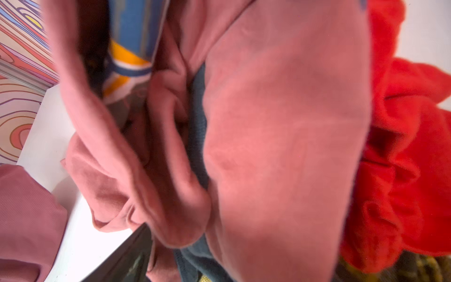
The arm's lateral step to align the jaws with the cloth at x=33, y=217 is 311 millimetres left.
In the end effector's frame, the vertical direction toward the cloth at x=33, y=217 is down.
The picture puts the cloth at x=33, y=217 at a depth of 268 millimetres.
